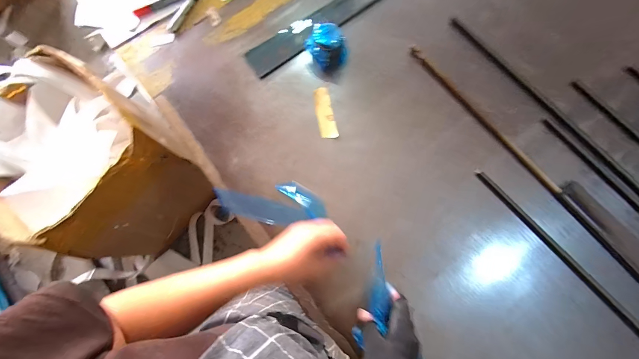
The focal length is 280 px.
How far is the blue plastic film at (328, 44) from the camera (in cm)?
54.6
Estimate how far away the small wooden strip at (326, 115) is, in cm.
54.4
